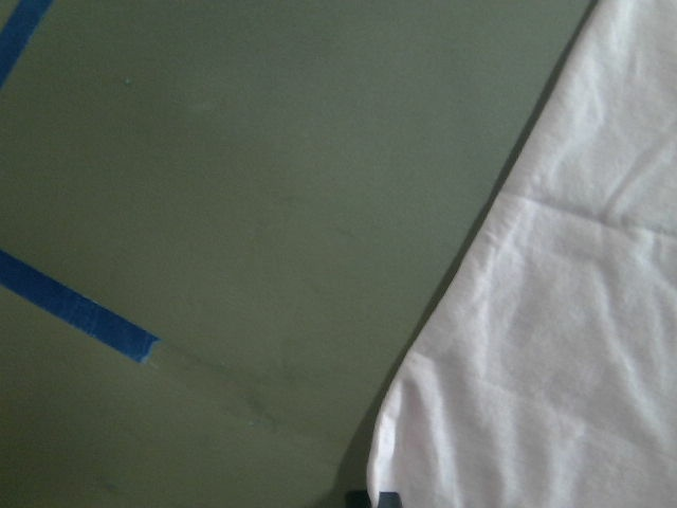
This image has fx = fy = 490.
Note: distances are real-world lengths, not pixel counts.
The vector from the point at <319, 364> to the point at <344, 305> has a length of 2.1 cm.
In camera coordinates, the point at <344, 305> has a depth of 16.1 cm.
The estimated depth of the point at <60, 451> from the camera is 16.0 cm.
In camera coordinates, the point at <634, 284> has a depth of 16.0 cm.
The direct distance between the point at <373, 243> and the point at <634, 284> works out to 8.5 cm.
Measured point to point, the point at <11, 443> and the point at <60, 451> are 1.7 cm apart.
In this image, the depth of the point at <458, 407> is roughly 15.8 cm.
